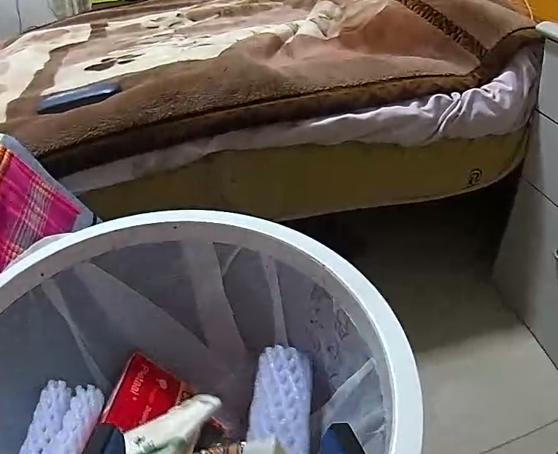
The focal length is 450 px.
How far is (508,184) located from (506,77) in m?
0.234

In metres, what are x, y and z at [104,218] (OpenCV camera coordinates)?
(-0.248, -0.019, 0.613)

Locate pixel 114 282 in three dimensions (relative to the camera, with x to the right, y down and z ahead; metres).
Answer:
(-0.100, 0.032, 0.259)

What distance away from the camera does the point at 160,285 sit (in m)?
0.268

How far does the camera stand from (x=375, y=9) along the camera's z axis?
85.0 cm

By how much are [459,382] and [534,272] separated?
26.6 centimetres

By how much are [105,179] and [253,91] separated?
0.238 m

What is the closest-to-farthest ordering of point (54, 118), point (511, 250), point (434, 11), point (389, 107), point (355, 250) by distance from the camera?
point (54, 118), point (389, 107), point (434, 11), point (511, 250), point (355, 250)

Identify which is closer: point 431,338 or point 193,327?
point 193,327

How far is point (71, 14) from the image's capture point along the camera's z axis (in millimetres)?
2203

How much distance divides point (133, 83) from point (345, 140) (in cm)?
35.4

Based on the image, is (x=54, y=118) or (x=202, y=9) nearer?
(x=54, y=118)

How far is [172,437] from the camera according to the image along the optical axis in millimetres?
173

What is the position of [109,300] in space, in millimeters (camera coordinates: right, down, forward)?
(-104, 43, 260)

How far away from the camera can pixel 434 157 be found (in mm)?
708

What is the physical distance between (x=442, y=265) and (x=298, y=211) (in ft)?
1.410

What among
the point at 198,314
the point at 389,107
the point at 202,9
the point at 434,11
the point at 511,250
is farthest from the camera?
the point at 202,9

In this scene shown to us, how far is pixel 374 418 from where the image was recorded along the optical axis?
0.567ft

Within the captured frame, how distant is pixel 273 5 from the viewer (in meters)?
1.270

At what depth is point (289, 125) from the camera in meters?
0.625

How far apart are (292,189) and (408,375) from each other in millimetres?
536

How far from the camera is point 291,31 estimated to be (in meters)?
0.886
